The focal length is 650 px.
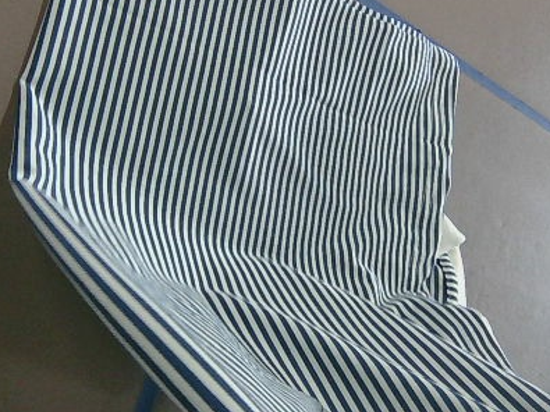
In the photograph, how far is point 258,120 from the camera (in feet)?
1.378

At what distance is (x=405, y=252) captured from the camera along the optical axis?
1.593ft

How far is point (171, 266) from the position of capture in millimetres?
376

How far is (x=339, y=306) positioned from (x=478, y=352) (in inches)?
4.37

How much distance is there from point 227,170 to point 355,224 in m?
0.108

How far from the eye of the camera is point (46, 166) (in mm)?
344

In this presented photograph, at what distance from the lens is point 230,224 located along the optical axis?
0.408 metres

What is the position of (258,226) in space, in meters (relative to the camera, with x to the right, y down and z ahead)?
(-0.011, 0.013, 0.417)

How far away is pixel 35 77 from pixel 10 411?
0.590 ft

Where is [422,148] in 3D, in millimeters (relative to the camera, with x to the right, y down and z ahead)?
(115, -45, 504)

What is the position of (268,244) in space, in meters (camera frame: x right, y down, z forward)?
(-0.004, 0.025, 0.420)

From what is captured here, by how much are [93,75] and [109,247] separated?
101mm

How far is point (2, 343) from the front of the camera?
0.344m

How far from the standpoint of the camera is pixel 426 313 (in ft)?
1.529

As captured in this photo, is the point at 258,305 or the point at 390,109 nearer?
the point at 258,305

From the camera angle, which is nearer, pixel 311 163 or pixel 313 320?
pixel 313 320

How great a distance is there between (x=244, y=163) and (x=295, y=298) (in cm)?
9.2

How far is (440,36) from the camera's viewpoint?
0.539 metres

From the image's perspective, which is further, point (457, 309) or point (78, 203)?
point (457, 309)

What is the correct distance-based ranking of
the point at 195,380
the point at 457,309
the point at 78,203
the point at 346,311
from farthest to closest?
the point at 457,309 → the point at 346,311 → the point at 78,203 → the point at 195,380

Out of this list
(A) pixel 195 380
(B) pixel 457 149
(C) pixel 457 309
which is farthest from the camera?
(B) pixel 457 149

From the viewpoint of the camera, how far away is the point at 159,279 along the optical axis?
36.1cm

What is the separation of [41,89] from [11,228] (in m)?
0.078
